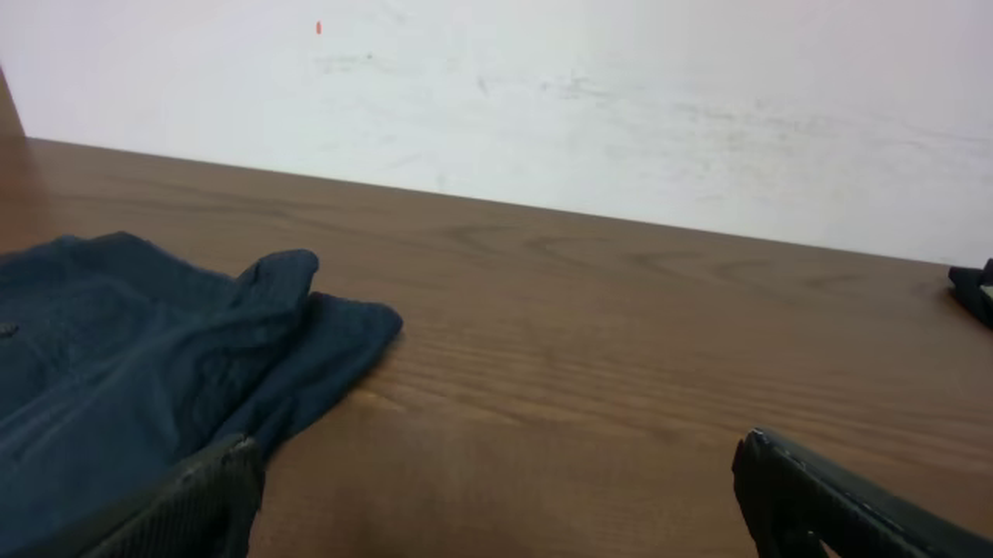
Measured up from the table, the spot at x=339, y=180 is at 0 cm.
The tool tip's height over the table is 17 cm.
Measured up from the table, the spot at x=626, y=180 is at 5 cm.
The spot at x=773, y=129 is 13 cm above the table.
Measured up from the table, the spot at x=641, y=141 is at 10 cm.
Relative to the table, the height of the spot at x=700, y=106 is 14 cm.
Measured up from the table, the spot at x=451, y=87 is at 12 cm.
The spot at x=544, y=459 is 0 cm above the table.
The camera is 24 cm above the table.
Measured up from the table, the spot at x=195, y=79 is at 9 cm.
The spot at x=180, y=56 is 12 cm above the table.
